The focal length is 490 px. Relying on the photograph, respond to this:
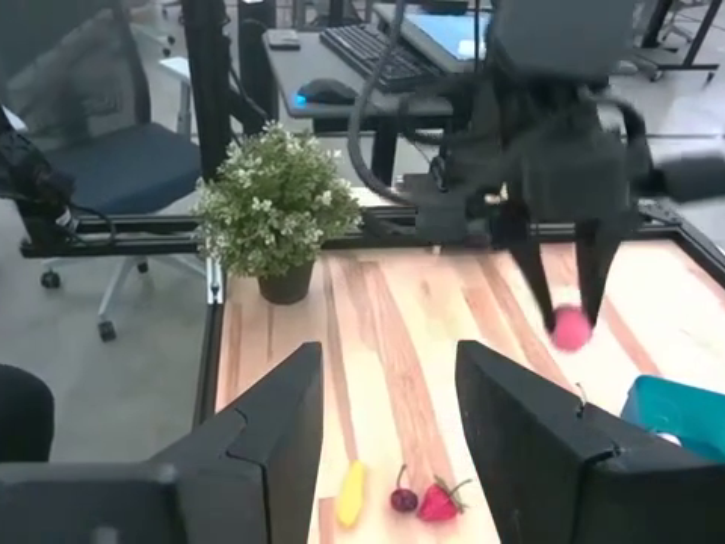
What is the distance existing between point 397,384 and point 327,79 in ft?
2.457

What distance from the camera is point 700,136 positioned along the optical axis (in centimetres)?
349.2

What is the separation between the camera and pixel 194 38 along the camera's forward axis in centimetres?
52.8

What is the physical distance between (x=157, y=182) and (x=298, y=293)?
3.467 ft

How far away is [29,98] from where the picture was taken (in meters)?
1.503

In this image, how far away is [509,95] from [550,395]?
0.264 m

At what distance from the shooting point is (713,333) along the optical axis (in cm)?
66.2

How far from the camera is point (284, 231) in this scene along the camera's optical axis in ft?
1.656

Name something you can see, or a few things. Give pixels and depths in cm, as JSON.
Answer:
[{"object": "fruit", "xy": [567, 327], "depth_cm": 33.4}]

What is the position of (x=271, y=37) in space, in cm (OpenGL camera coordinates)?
(-24.8, 63.5, -131.5)

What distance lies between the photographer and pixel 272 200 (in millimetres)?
517

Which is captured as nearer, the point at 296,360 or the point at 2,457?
the point at 296,360

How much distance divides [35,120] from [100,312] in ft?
2.182

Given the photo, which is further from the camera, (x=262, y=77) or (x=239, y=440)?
(x=262, y=77)

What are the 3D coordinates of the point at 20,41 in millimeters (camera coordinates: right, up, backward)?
(-1028, 692, -1422)

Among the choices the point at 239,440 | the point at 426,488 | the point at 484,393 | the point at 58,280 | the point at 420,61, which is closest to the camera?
the point at 239,440

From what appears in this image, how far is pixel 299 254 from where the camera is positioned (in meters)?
0.528

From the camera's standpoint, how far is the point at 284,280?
0.610 m
